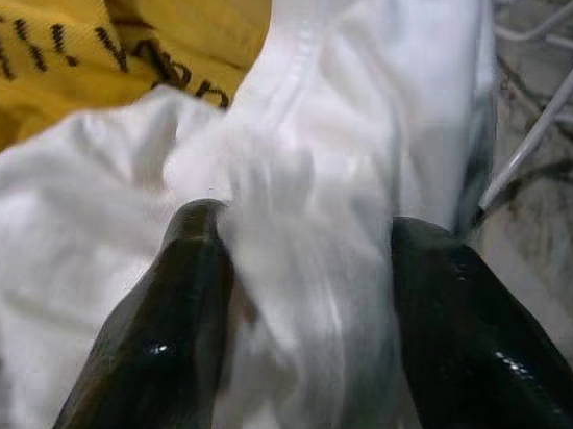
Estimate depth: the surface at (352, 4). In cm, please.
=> 13.6 cm
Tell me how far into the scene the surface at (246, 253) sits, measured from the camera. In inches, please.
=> 3.1 in
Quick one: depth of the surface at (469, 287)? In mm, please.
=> 67 mm
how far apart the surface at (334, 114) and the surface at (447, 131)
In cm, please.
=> 3.3 cm
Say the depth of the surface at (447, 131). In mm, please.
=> 122 mm
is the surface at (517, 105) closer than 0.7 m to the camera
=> no
